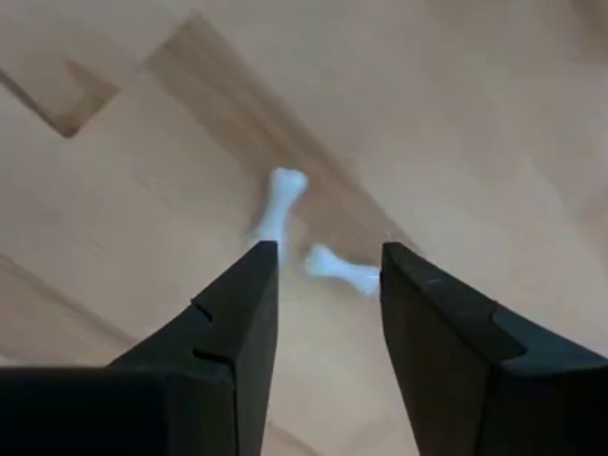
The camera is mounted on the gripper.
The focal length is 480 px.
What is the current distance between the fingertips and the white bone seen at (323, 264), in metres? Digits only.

0.030

